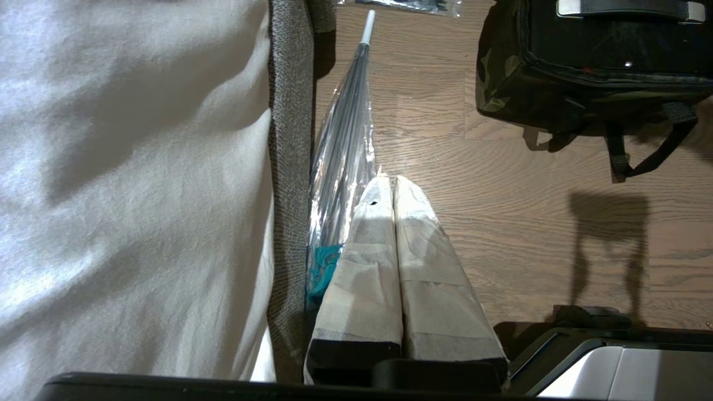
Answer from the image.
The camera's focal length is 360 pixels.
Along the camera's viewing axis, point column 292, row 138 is 38.4 centimetres out.
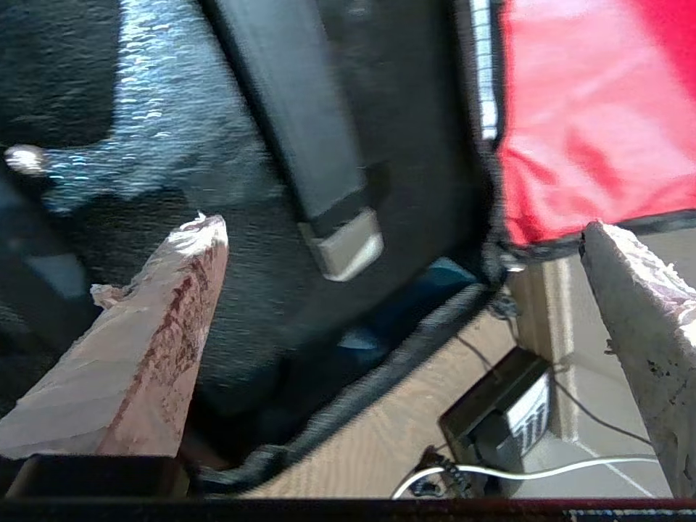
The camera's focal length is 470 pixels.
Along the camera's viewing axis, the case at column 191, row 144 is 15.6 centimetres out.
